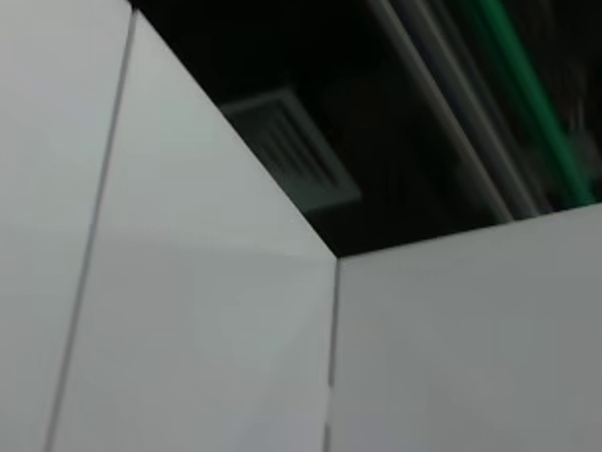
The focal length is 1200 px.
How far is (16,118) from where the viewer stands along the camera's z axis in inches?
31.35

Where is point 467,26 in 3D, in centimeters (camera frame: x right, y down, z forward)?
(35.7, -43.2, 267.2)

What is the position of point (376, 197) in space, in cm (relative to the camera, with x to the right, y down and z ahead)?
(20.5, -7.7, 329.2)

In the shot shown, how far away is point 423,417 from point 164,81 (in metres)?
0.387

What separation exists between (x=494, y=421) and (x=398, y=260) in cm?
21.5

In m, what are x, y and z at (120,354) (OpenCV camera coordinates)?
(-0.128, 0.092, 0.846)

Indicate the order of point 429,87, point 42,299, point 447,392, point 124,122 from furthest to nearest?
1. point 429,87
2. point 447,392
3. point 124,122
4. point 42,299

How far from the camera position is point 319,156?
312.5 cm

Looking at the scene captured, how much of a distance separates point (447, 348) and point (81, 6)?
47.1cm

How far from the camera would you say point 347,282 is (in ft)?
4.021

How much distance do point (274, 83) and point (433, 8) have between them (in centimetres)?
49.7

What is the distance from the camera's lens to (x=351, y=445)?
3.647ft

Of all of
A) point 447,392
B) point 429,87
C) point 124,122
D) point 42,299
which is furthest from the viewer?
point 429,87

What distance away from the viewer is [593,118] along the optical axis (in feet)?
11.028

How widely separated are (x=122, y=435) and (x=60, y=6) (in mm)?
315

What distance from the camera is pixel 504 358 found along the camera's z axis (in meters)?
1.101

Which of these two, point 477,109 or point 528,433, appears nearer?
point 528,433

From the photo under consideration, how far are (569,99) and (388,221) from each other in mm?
588

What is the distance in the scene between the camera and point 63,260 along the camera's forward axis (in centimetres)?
80.8

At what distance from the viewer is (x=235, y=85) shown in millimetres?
2929

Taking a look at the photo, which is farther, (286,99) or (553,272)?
(286,99)

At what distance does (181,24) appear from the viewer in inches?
108.74

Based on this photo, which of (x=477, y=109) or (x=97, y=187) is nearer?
(x=97, y=187)
